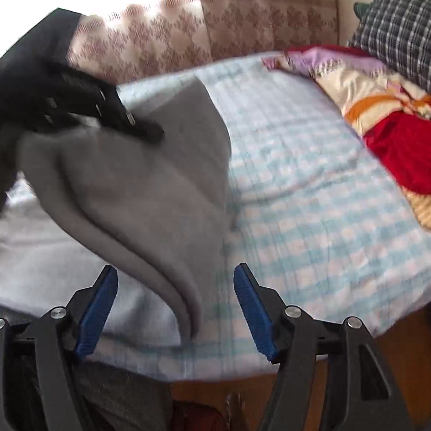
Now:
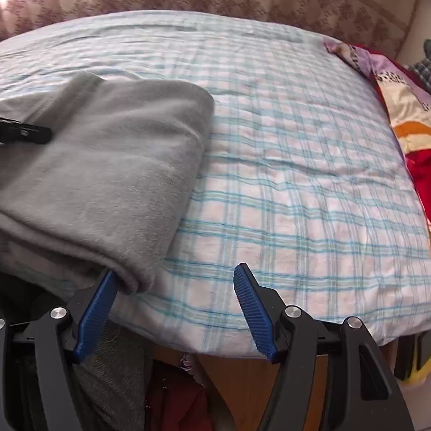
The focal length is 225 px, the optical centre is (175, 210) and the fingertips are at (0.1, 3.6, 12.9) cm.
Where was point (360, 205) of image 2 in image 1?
[317, 213]
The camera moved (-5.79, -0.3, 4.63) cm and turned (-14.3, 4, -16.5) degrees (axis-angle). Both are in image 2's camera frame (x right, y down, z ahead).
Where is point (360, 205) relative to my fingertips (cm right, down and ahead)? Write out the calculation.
Match in image 1: (317, 213)
Lens distortion: too large to triangulate
Depth by eye: about 19.3 cm
Right of the camera: about 21.2 cm
Down from the camera: about -0.6 cm
From the fingertips = (right, down, depth) - fingertips = (21.2, -0.6, 19.3) - (0.1, 3.6, 12.9) = (21.1, -4.2, 6.4) cm
If I closed now, would that point be between the fingertips? no
